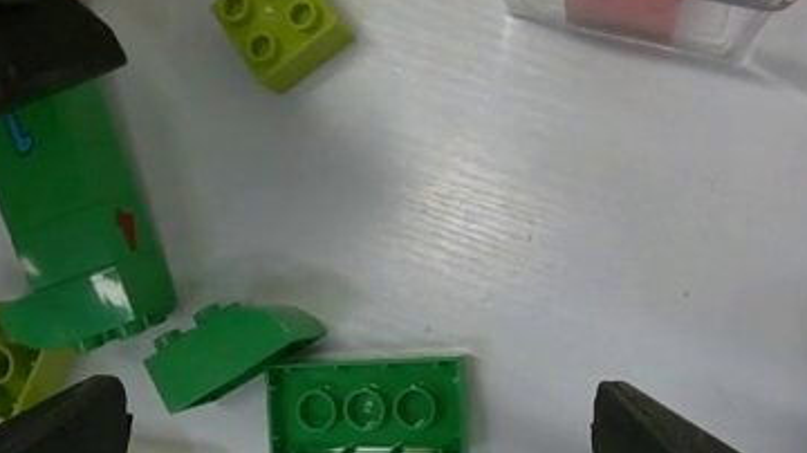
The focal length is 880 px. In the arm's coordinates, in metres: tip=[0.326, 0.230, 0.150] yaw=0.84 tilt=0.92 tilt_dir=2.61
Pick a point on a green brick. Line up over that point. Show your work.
Green brick: pixel (276, 19)
Where the gripper would land: (484, 359)
Error right in the image ~ -0.061 m
Error up in the image ~ 0.105 m
Image right, in the arm's axes = (cos(yaw), sin(yaw)) = (cos(0.84), sin(0.84)) = (0.667, 0.745)
Image up, in the arm's axes = (-sin(yaw), cos(yaw)) = (-0.745, 0.667)
Move = error right * image right + error up * image up = -0.061 * (0.667, 0.745) + 0.105 * (-0.745, 0.667) = (-0.119, 0.025) m
Goal = tip + move = (0.326, 0.230) + (-0.119, 0.025) = (0.207, 0.255) m
Distance to move = sqrt((-0.119)**2 + 0.025**2) = 0.122 m
Lined up before moving (within 0.02 m)? 0.122 >= 0.02, so no
